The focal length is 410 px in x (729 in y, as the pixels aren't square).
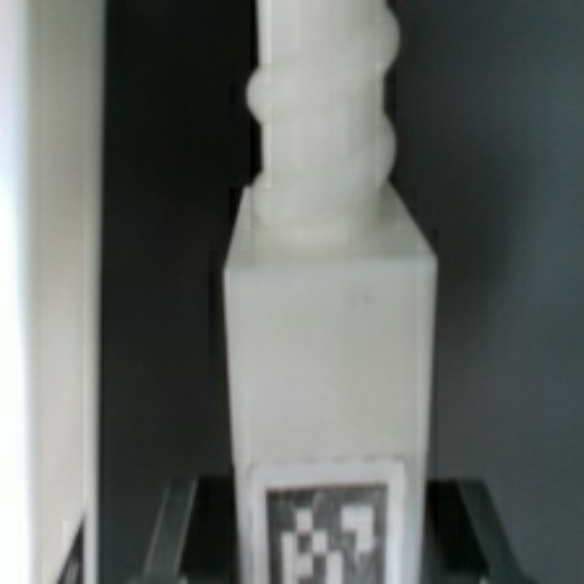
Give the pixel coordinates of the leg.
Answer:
(327, 327)

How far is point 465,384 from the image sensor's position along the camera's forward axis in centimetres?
14.2

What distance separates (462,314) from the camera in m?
0.138

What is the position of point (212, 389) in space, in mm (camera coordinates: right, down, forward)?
(-28, 20, 140)

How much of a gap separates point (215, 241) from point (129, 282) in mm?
29

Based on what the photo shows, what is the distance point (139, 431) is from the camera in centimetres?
14.2

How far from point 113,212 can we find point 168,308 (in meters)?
0.024

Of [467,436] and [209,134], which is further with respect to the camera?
[467,436]

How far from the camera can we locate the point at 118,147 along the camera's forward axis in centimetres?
12.5

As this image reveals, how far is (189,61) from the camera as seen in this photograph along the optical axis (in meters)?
0.121

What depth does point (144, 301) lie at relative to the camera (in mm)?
134

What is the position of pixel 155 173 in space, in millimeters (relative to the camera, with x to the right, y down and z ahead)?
(-43, -20, 127)

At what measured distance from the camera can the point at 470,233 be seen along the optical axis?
0.133 meters

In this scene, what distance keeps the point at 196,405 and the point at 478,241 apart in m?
0.098

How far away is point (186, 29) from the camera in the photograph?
12.0 cm

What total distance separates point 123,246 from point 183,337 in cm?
2.5
